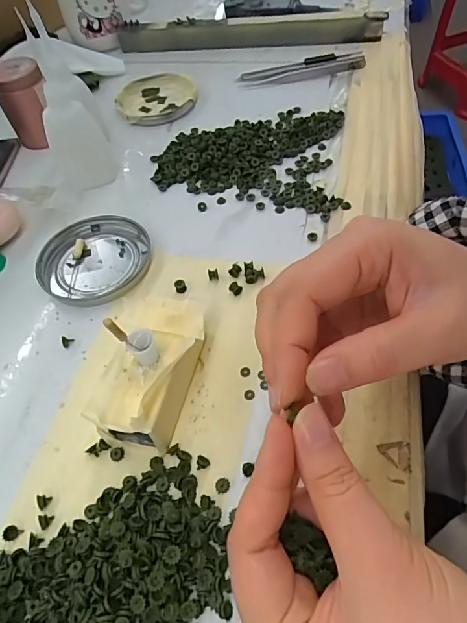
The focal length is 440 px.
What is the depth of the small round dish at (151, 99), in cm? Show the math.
Opposite edges: (116, 107), (197, 89)
True span ≈ 8.4 cm
Apparent span = √((197 − 116)² + (107 − 89)²) = 83 px
Distance = focal length × true span / apparent span = 440 × 8.4 / 83 = 44.5 cm
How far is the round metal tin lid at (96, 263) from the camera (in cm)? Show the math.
Opposite edges: (36, 260), (151, 260)
True span ≈ 8.3 cm
Apparent span = 151 − 36 = 115 px
Distance = focal length × true span / apparent span = 440 × 8.3 / 115 = 31.8 cm
